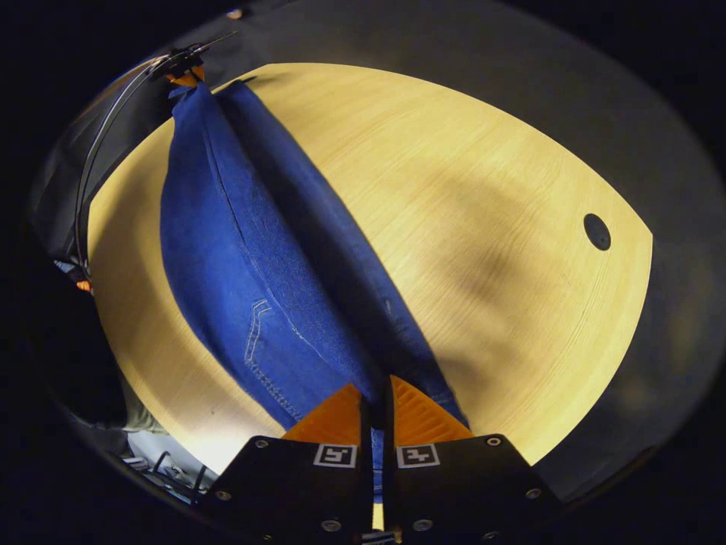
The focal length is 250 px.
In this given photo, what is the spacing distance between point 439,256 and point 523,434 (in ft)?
0.655

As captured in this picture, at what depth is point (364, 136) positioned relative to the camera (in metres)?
0.209

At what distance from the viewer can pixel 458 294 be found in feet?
0.548

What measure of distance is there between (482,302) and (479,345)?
1.45 inches

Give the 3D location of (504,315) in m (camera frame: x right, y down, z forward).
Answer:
(0.106, 0.036, 0.158)

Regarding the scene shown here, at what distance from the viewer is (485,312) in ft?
0.529

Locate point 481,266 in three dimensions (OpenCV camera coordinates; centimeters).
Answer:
(9.0, -0.6, 16.9)

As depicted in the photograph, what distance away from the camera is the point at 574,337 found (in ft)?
0.467

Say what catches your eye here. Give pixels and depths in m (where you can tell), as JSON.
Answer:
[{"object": "table", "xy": [492, 227], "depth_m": 0.173}, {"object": "jeans", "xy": [228, 250]}]

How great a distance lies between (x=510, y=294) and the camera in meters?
0.161

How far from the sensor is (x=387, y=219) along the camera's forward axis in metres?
0.186

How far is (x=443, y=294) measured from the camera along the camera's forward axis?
0.169m

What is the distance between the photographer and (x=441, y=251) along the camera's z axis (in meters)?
0.175
